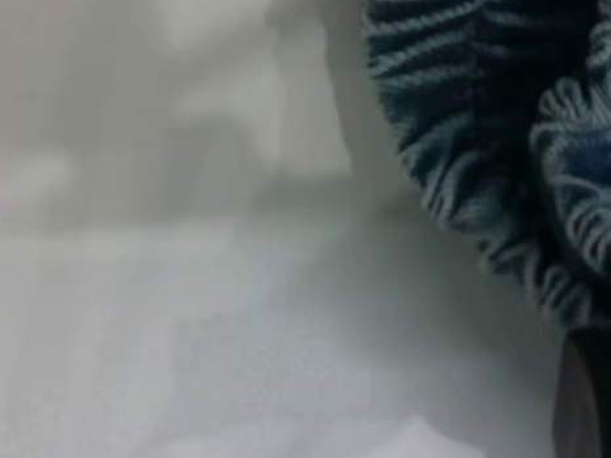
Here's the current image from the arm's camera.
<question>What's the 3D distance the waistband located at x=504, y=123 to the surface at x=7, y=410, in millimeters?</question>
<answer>Best guess: 107 mm.</answer>
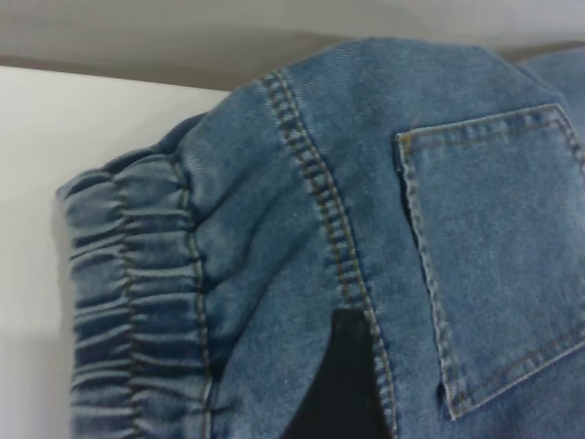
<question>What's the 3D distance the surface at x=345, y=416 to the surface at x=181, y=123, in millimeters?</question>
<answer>Best guess: 179 mm.</answer>
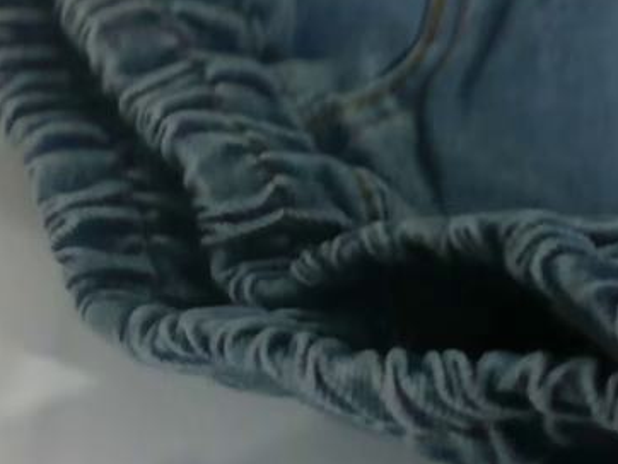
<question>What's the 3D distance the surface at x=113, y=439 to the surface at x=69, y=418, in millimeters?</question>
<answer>Best guess: 10 mm.</answer>
